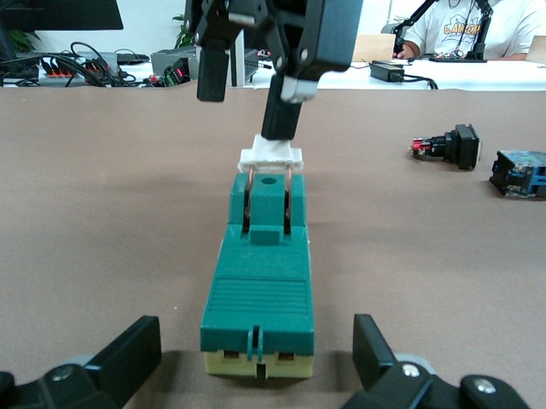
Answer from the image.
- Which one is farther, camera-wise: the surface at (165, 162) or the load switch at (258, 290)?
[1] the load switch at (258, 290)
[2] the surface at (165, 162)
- 2
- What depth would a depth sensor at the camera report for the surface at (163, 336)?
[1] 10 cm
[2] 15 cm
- 2
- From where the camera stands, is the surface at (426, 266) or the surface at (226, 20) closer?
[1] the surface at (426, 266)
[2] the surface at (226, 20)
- 1
